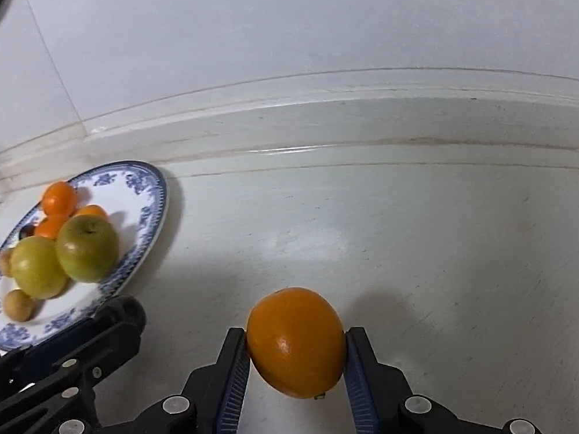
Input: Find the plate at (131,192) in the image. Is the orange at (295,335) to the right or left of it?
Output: right
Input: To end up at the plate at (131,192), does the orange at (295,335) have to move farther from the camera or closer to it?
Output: farther
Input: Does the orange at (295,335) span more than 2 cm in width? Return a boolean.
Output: true
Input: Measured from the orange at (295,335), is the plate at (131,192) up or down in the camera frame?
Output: up
